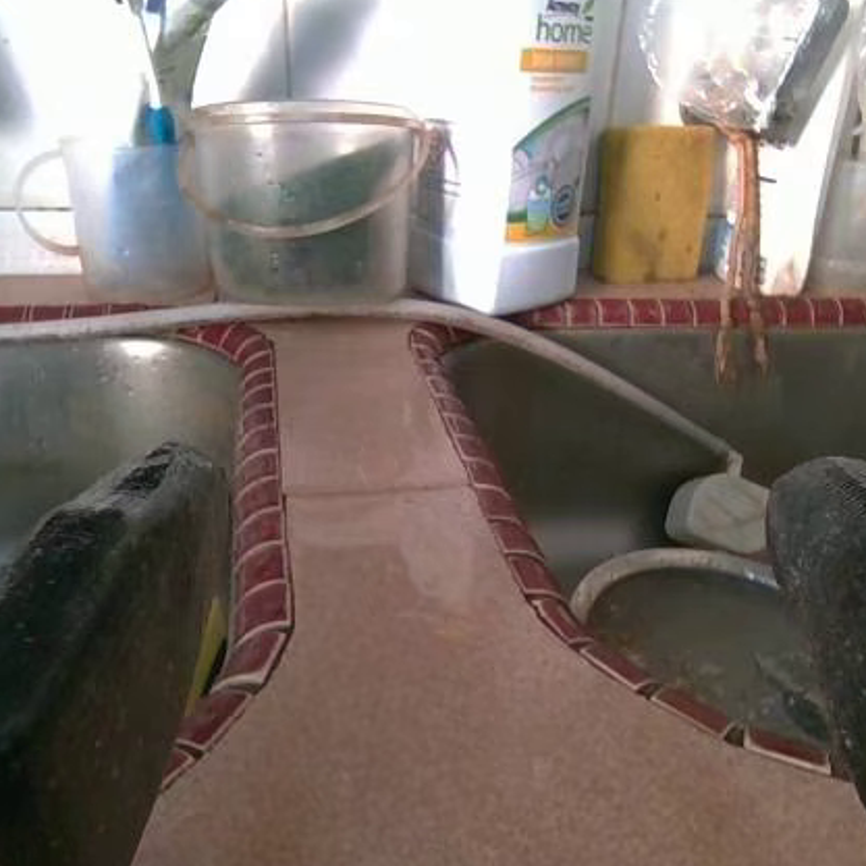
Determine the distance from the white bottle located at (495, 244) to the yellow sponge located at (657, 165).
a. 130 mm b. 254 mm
a. 130 mm
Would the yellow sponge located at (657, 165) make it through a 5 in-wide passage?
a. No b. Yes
b. Yes
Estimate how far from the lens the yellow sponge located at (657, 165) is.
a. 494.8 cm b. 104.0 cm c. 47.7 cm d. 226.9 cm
c. 47.7 cm
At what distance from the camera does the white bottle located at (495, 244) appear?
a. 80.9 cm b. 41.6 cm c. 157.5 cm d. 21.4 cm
b. 41.6 cm
